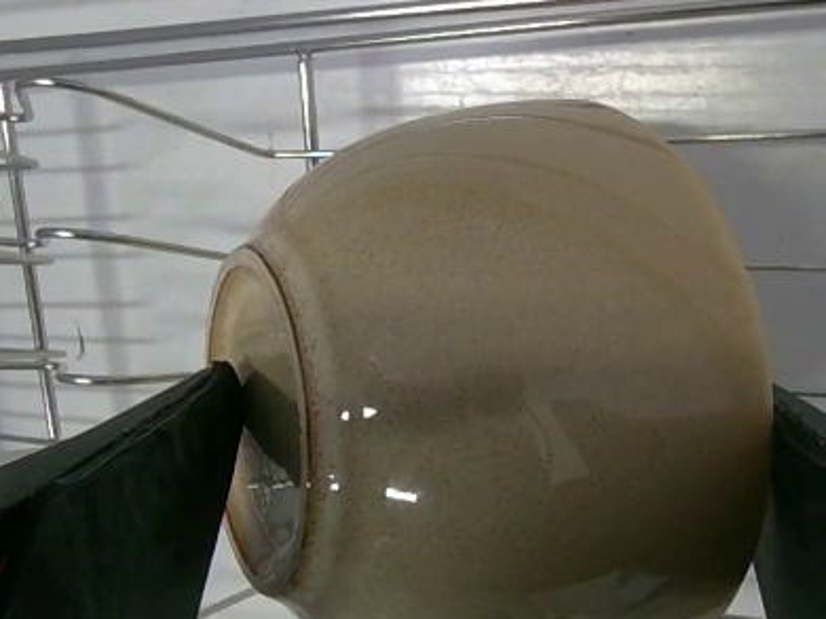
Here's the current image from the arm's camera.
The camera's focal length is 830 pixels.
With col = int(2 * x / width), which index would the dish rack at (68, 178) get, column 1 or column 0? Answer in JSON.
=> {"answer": "column 0"}
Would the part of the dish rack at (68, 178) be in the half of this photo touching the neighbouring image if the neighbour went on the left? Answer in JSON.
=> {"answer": "yes"}
